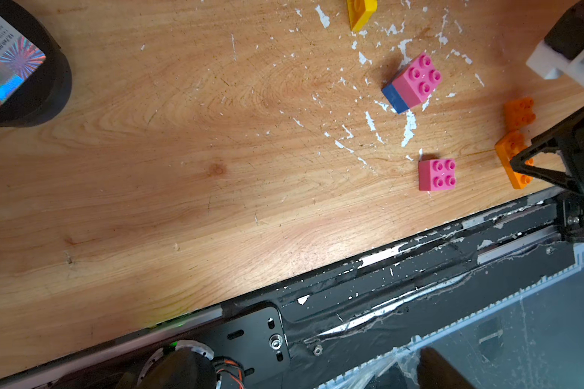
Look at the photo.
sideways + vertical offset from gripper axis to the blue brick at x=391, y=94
right 9.1cm, up 7.7cm

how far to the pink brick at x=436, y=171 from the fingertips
approx. 24.6cm

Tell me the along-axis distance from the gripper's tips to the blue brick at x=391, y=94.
approx. 22.6cm

